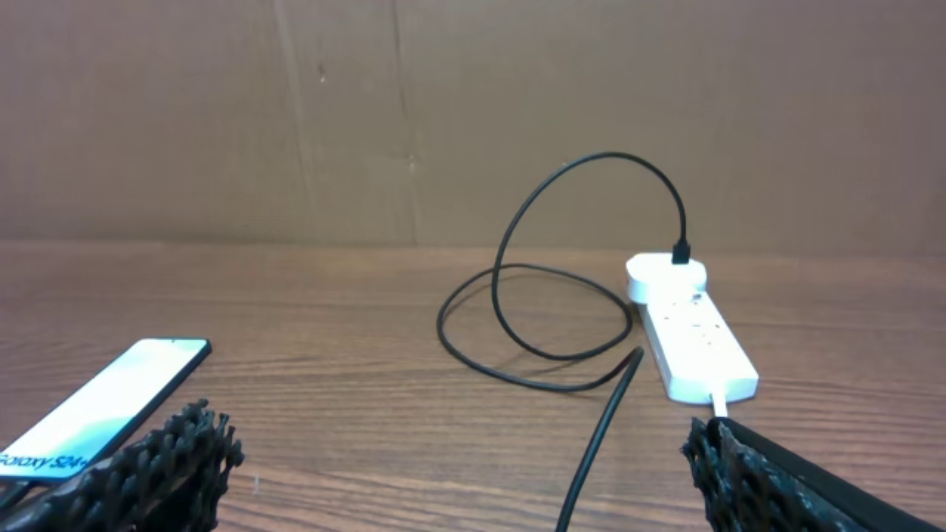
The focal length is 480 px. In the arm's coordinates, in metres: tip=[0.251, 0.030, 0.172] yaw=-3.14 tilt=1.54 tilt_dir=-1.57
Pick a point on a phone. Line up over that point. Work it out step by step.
Phone: pixel (80, 433)
Where the gripper would land: below the picture
Gap right in the picture ≈ -0.297 m
Gap up in the picture ≈ 0.187 m
Picture right, in the arm's axes = (cos(yaw), sin(yaw)) = (cos(-3.14), sin(-3.14)) = (-1.000, -0.002)
Picture up, in the arm's axes = (-sin(yaw), cos(yaw)) = (0.002, -1.000)
Move = gap right × picture right + gap up × picture up = -0.297 × (-1.000, -0.002) + 0.187 × (0.002, -1.000) = (0.297, -0.186) m
Goal = tip + move = (0.251, 0.030) + (0.297, -0.186) = (0.548, -0.156) m
Distance to move = √(0.297² + (-0.186)²) = 0.350 m
Lined up to begin with (within 0.02 m)? 0.350 ≥ 0.02, so no
